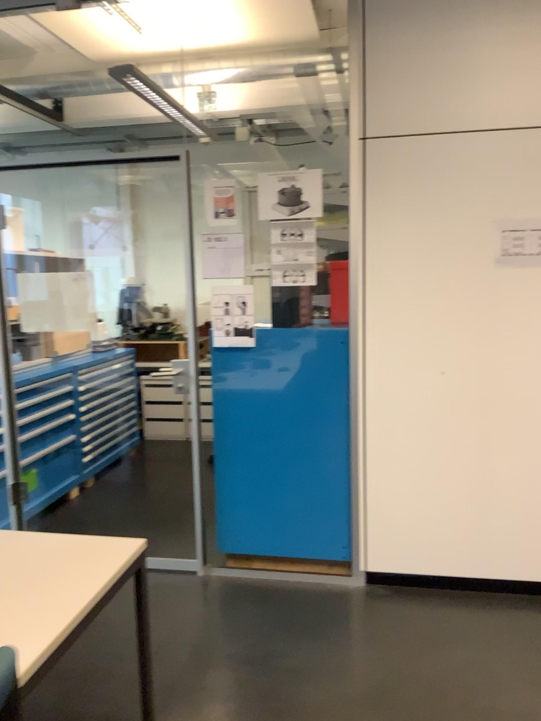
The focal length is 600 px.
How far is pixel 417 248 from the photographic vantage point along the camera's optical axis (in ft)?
8.84

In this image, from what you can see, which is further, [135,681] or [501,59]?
[501,59]

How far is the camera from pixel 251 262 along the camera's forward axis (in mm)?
2859

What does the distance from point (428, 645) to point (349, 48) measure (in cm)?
254

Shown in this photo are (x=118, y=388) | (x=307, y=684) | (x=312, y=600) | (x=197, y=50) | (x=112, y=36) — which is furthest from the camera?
(x=118, y=388)

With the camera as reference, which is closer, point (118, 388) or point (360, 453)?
point (360, 453)

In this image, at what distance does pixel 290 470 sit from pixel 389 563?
25.7 inches

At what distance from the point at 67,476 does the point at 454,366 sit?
277 cm

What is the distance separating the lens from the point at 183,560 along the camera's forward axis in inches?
125

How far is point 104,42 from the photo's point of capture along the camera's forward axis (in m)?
4.24

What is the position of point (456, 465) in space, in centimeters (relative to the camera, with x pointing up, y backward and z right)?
(-49, -279, 86)

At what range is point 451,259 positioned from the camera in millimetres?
2674

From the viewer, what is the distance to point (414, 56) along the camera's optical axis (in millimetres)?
2584

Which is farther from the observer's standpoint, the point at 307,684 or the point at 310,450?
the point at 310,450

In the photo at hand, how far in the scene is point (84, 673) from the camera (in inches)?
89.9

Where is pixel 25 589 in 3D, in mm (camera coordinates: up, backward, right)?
(-570, -1490, -610)

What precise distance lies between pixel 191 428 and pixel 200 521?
19.7 inches

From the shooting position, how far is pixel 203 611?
2.70m

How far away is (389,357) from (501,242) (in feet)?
2.30

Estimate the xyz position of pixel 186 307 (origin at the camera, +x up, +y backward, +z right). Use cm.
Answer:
(25, -292, -42)

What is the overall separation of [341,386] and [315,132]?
1497mm

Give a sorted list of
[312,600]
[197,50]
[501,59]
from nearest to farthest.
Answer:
[501,59]
[312,600]
[197,50]

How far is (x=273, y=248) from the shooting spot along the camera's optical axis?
280 cm
